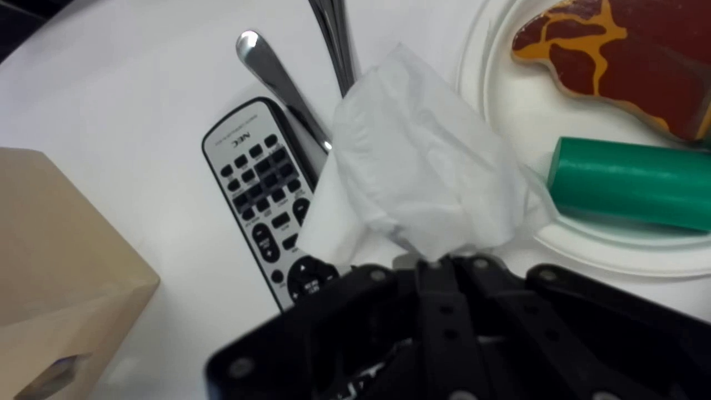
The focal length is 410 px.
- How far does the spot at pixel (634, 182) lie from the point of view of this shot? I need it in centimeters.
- 15.4 centimeters.
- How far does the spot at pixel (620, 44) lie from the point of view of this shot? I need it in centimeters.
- 16.4 centimeters.
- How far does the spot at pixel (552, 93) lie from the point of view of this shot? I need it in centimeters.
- 18.3 centimeters.
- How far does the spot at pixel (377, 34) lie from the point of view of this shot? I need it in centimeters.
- 20.8 centimeters.
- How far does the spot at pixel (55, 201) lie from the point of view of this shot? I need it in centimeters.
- 25.7 centimeters.
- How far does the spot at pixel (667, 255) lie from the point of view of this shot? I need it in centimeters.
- 16.2 centimeters.
